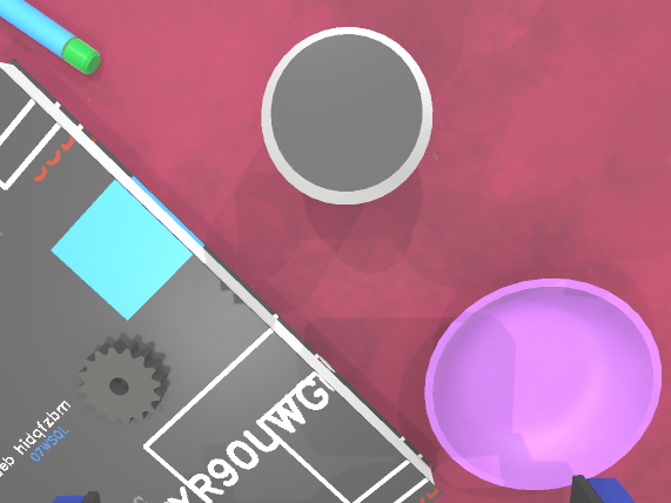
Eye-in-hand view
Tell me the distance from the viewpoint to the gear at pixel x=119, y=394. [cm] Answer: Looks like 19.4 centimetres.
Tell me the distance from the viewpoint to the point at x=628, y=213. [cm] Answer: Looks like 19.9 centimetres.
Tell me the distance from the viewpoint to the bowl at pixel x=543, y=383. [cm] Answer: Looks like 21.1 centimetres.
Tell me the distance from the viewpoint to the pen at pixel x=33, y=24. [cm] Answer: Looks like 18.0 centimetres.
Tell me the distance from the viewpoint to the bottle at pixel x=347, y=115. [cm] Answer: Looks like 10.4 centimetres.
